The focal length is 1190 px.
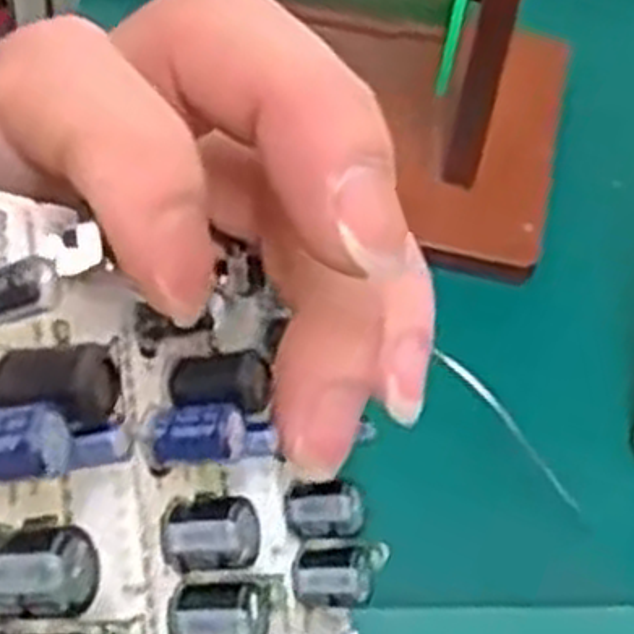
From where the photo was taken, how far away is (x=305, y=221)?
0.506 ft

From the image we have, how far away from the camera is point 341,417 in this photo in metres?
0.181

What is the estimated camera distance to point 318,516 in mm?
206

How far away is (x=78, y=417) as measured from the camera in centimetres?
13.1

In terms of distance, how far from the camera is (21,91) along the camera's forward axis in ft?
0.511

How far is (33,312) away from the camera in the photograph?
0.417 feet

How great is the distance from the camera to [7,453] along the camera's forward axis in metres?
0.125

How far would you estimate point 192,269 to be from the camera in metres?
0.152

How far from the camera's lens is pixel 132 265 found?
0.150 m
